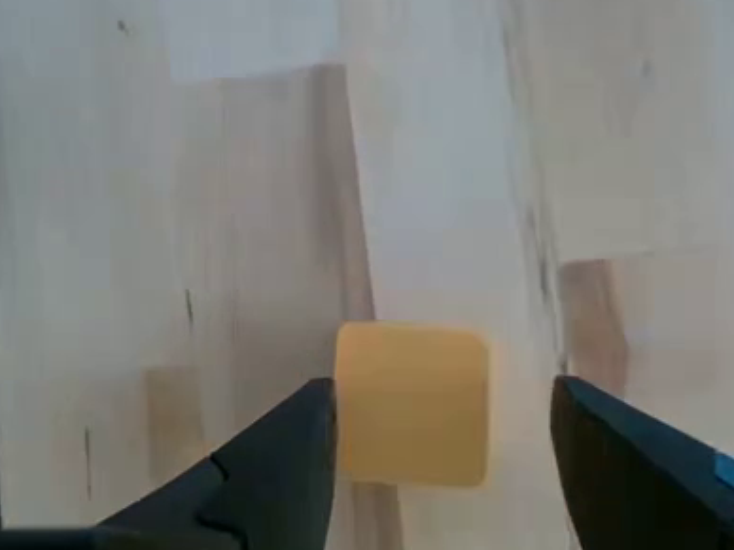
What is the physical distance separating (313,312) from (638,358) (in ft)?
0.25

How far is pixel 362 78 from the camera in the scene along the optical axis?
0.498 ft

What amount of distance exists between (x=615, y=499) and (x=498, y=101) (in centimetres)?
10.1

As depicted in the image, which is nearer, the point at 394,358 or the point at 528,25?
the point at 394,358

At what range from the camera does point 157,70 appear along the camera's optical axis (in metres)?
0.16

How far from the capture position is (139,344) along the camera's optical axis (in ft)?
0.49

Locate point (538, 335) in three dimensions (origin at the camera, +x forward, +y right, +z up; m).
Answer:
(0.141, 0.040, -0.014)

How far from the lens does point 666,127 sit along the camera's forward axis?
0.14 metres

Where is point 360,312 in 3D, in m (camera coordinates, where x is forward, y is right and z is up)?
(0.145, -0.001, -0.009)

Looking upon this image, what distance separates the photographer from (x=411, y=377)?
12.6 cm

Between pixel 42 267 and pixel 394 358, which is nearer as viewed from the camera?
pixel 394 358

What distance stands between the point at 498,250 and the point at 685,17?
0.242 ft

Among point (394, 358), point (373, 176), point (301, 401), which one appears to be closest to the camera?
point (301, 401)

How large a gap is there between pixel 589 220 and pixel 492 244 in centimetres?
2.4

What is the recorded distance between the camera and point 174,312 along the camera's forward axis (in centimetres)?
14.8

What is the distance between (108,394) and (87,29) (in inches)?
3.59

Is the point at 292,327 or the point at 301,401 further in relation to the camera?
the point at 292,327

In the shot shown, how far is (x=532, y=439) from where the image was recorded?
13.9 cm

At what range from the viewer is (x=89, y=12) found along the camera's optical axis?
0.521 ft

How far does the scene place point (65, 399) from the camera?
5.83 inches

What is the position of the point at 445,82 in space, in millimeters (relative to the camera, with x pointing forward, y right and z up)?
(150, 19, 47)

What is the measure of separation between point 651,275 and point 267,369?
9.3 centimetres

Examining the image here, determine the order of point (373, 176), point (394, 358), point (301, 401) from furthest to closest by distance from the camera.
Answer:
point (373, 176) → point (394, 358) → point (301, 401)
